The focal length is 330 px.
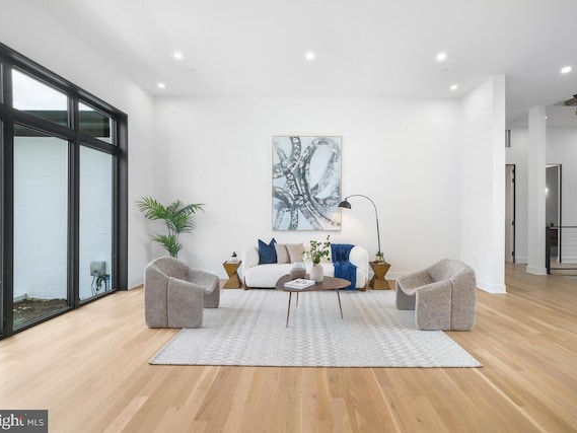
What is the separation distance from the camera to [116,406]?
214cm

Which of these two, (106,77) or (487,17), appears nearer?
(487,17)

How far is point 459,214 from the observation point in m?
6.15

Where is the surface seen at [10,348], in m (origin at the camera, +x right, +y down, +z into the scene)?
(-2.50, 1.19, 3.10)

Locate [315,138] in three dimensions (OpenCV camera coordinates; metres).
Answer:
(0.52, -1.47, 6.19)

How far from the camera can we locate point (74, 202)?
4.34 m

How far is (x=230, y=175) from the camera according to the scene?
20.7 feet

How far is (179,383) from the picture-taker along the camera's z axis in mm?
2407

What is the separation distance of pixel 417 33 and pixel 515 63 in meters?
1.87

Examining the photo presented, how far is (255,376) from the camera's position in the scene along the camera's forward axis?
250 centimetres

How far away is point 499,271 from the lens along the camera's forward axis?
507 centimetres

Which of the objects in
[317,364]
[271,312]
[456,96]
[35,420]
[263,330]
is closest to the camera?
[35,420]

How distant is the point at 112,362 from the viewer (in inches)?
109

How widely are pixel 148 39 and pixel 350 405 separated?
15.1 ft

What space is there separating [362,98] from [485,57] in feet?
7.13

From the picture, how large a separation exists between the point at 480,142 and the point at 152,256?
20.1ft

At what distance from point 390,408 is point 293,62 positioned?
14.5 ft

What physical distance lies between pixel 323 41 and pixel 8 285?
14.3 ft

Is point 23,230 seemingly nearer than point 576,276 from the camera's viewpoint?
Yes

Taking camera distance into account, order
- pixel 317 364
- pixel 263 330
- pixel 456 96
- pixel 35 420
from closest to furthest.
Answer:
pixel 35 420, pixel 317 364, pixel 263 330, pixel 456 96

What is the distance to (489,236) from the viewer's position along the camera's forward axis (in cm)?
516

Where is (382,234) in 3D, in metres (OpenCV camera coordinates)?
(1.79, 0.34, 6.19)

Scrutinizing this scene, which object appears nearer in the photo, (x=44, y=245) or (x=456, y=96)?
(x=44, y=245)
